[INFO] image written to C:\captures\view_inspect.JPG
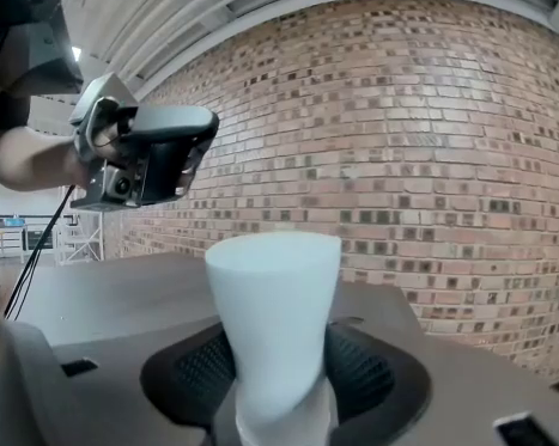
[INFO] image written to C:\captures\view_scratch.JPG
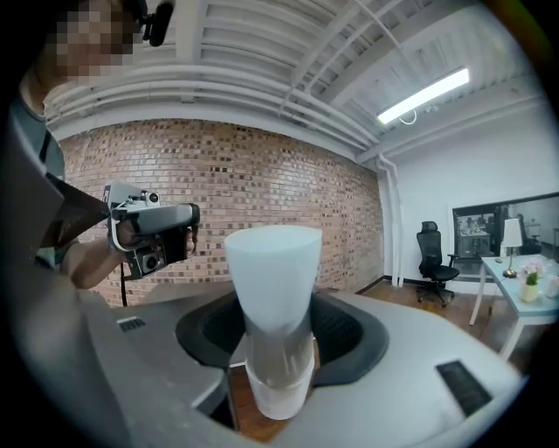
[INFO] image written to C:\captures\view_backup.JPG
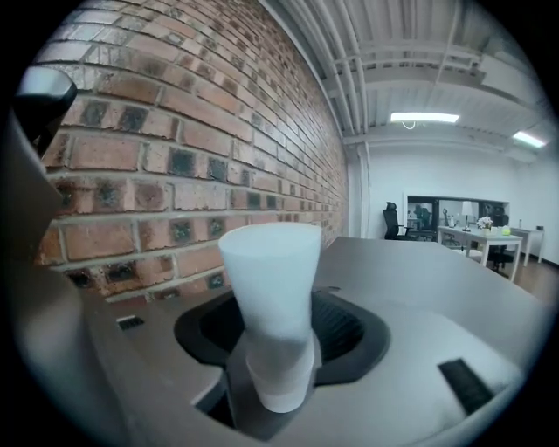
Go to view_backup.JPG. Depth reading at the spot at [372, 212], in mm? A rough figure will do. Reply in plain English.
Maybe 2669 millimeters.
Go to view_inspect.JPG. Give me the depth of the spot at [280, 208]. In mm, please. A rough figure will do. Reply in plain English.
Somewhere near 817 millimeters.
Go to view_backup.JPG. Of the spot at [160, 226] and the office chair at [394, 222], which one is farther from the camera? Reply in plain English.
Looks like the office chair at [394, 222].
